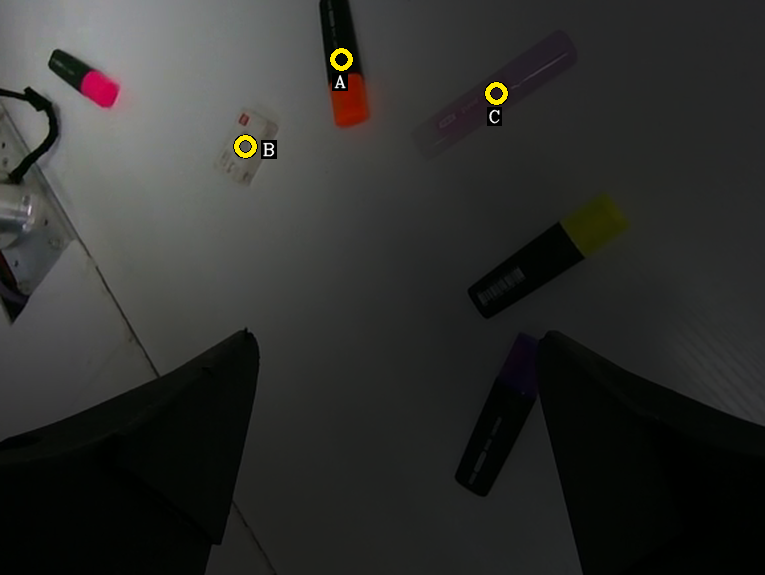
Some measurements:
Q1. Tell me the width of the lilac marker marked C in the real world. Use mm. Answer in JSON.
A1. {"answer_mm": 24}

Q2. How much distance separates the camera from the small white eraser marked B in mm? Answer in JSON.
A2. {"answer_mm": 417}

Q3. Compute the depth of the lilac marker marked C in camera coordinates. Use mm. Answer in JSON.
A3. {"answer_mm": 341}

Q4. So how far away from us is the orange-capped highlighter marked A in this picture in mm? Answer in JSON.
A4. {"answer_mm": 385}

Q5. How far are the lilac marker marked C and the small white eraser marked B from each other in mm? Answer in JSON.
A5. {"answer_mm": 203}

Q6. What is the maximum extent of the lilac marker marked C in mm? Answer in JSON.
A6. {"answer_mm": 120}

